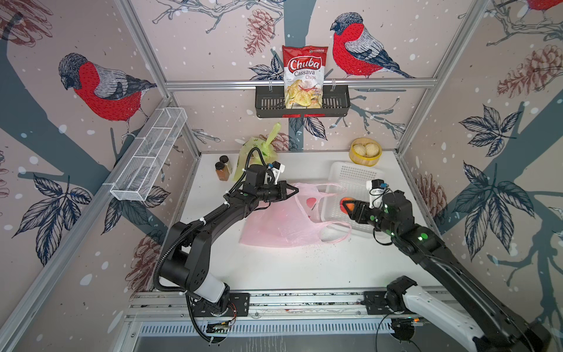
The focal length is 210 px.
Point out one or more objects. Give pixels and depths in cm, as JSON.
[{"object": "yellow bowl with buns", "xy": [364, 151], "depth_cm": 115.4}, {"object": "brown spice jar", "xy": [222, 172], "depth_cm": 105.8}, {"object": "white wire mesh shelf", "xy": [170, 120], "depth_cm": 94.2}, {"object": "Chuba cassava chips bag", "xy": [303, 87], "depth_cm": 86.8}]
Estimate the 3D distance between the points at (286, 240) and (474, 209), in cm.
71.2
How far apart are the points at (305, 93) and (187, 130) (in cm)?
66.3
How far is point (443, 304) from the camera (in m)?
0.56
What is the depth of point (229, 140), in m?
1.23
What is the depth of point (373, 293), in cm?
76.3
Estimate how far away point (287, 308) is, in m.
0.74
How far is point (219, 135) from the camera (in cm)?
120.9
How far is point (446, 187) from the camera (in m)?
0.94
